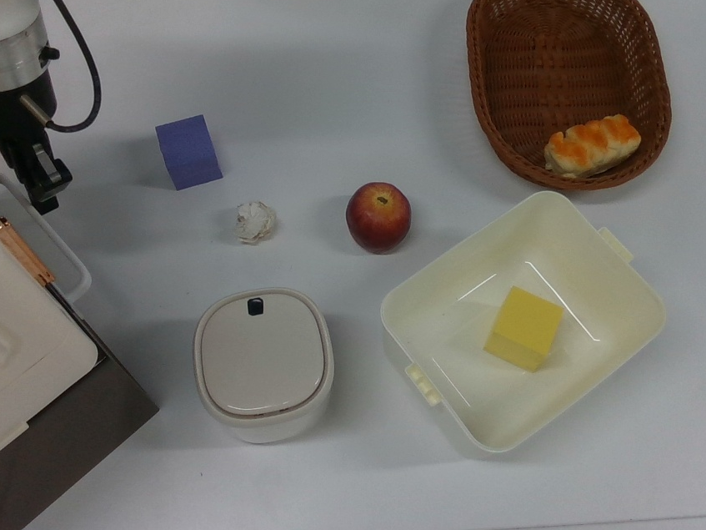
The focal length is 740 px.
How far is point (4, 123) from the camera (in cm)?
62.0
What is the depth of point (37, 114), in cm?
63.2
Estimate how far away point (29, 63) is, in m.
0.588
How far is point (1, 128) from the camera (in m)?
0.624
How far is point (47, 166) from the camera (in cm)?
66.0
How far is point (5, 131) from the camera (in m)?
0.627
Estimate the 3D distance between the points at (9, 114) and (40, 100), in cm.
2.8
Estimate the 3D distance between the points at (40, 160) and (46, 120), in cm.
3.7
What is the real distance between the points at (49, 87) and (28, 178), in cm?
10.4
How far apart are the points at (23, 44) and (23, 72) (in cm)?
2.4
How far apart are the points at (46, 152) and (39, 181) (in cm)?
2.7
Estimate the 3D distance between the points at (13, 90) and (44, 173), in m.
0.078
